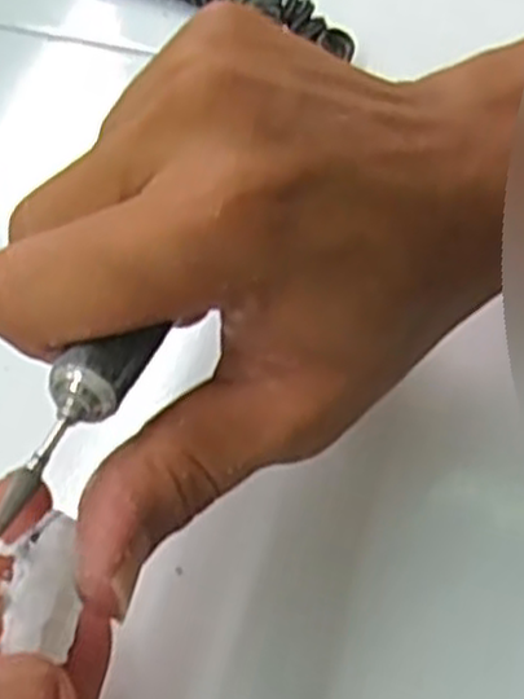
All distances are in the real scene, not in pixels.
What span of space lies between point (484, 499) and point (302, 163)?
0.13 meters

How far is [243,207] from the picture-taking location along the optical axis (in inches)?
6.99

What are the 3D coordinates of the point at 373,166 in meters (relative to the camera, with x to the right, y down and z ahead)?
(0.025, -0.041, 0.202)

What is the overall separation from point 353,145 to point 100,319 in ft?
0.23

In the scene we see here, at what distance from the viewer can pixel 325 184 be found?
0.19 meters

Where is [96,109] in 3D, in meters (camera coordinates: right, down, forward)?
(-0.069, -0.100, 0.367)

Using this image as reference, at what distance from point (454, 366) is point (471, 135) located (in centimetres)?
7.1

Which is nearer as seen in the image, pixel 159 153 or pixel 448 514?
pixel 159 153

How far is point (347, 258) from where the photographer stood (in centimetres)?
19.2

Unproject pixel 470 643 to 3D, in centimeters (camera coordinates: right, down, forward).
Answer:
(5.5, 7.7, 26.1)

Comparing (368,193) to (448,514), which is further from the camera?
(448,514)

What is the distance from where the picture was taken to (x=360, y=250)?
19.4 centimetres

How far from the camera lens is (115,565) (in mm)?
180

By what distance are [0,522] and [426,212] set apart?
11.2 centimetres

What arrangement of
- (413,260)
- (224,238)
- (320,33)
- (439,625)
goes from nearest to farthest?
(224,238)
(413,260)
(439,625)
(320,33)

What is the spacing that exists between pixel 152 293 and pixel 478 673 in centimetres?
14.4

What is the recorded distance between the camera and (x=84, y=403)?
184 millimetres

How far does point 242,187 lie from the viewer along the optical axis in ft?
0.58

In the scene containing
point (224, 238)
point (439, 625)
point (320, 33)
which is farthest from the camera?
point (320, 33)

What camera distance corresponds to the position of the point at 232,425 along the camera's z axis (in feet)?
0.67

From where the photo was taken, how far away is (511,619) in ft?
0.87

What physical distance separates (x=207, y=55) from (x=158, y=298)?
0.195 feet
